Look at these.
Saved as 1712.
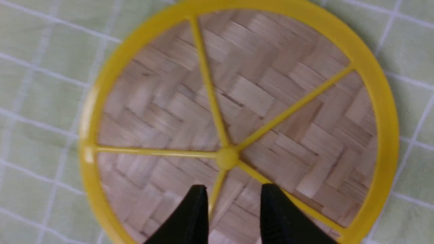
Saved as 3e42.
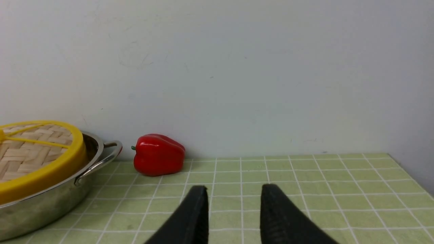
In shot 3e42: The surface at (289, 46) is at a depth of 54.2 centimetres.
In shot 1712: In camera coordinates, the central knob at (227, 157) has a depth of 19.7 centimetres.
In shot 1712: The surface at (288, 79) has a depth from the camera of 20.4 centimetres.
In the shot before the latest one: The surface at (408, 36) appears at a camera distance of 21.7 centimetres.
